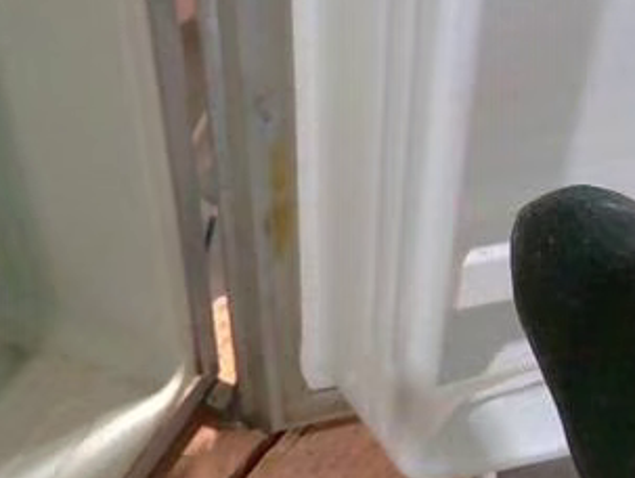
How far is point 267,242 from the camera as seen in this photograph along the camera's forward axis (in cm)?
37.7

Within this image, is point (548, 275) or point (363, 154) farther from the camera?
point (363, 154)

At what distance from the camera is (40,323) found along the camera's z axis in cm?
47.2

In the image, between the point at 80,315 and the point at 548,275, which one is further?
the point at 80,315

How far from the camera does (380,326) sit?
0.341 meters

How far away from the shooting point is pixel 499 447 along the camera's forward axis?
38.6 cm

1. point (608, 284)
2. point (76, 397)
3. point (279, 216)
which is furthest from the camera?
point (76, 397)

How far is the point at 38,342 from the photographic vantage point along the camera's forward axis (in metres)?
0.475

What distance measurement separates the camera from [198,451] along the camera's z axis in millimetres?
496

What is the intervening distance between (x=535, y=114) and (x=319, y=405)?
18.9cm

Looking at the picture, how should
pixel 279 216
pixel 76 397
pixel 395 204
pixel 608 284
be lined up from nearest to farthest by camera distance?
pixel 608 284, pixel 395 204, pixel 279 216, pixel 76 397

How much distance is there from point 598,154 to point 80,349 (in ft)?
0.944

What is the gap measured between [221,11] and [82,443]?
0.249 meters

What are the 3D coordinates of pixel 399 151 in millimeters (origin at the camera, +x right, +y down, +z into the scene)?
(25, -28, 275)

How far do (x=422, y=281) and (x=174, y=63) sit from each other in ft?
0.429

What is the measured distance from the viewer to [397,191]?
0.941 feet

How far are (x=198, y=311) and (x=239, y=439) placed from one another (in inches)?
4.01

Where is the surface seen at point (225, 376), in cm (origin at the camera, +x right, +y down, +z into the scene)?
(-5.2, 7.5, 46.9)

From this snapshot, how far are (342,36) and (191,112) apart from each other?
97mm

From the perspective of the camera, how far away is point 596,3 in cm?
34.7

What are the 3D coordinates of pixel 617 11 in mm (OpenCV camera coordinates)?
(118, -91, 353)

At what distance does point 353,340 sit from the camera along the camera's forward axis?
0.376 metres
